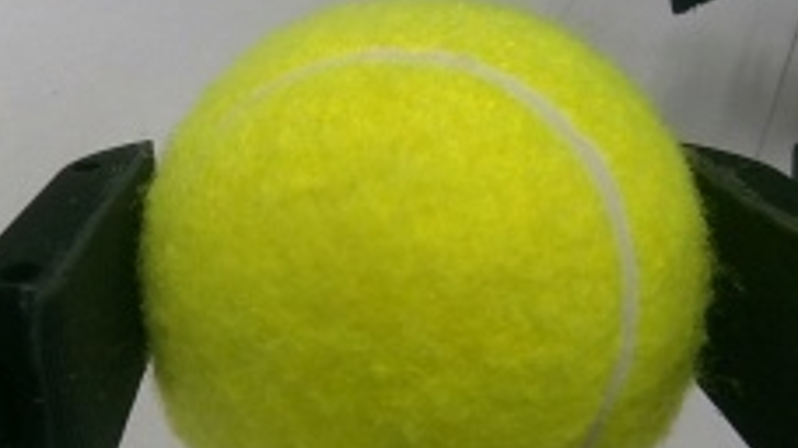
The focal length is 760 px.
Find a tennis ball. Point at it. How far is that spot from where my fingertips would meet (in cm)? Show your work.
Where the fingertips would meet: at (394, 229), depth ≈ 10.8 cm
Tennis ball: at (425, 274), depth ≈ 7.5 cm
Forward = object depth − fingertip depth = 7.5 − 10.8 = -3.3 cm
Right of the fingertips ≈ 0.2 cm
Down from the fingertips ≈ 0.6 cm
Distance = √(forward² + right² + down²) = √((-3.3)² + 0.2² + 0.6²) = 3.4 cm
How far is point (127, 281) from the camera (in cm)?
9.4
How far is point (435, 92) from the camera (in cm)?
7.8
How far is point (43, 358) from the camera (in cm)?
7.6
